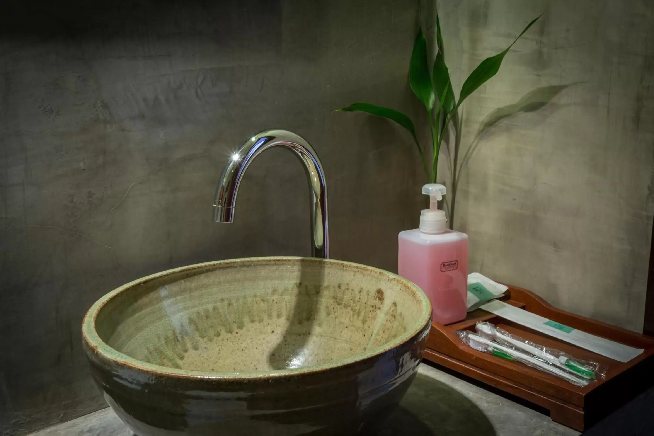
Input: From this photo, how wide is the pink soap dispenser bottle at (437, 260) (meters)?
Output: roughly 0.090 meters
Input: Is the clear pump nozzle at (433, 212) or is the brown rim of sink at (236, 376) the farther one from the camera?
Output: the clear pump nozzle
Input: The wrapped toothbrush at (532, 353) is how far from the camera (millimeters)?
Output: roughly 1181 millimeters
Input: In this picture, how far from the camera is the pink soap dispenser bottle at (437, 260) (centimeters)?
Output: roughly 124.7 centimeters
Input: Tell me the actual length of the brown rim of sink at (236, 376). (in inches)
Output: roughly 12.7 inches
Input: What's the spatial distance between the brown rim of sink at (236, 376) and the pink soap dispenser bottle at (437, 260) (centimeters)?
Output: roughly 43.2 centimeters
